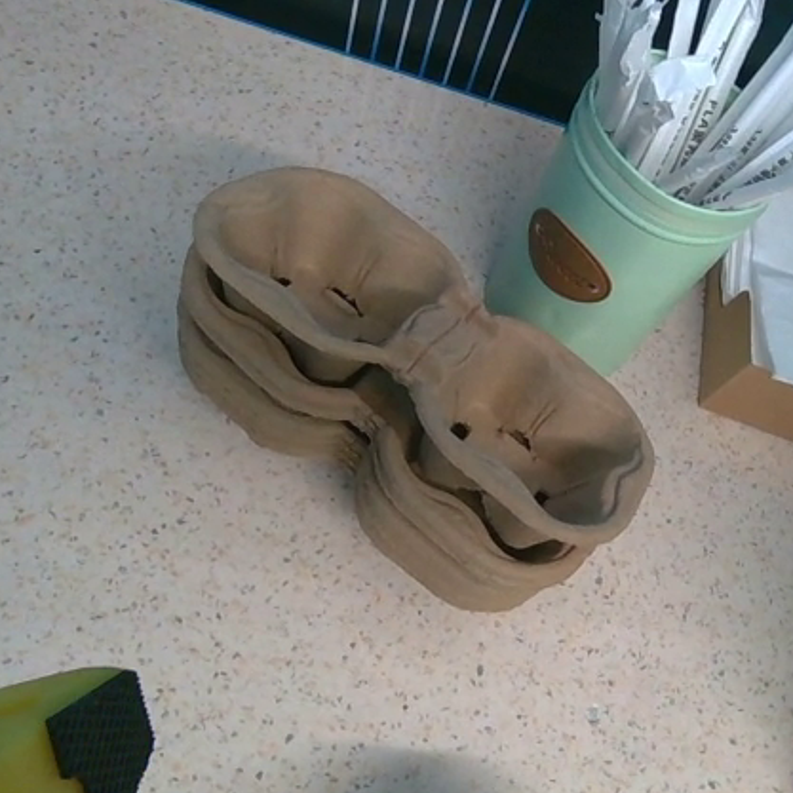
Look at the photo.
[INFO] forward TCP travel left to the brown cardboard carrier @ <428, 379> (centimetres): 20.6
[INFO] the brown cardboard carrier @ <428, 379> horizontal side vs hand: left
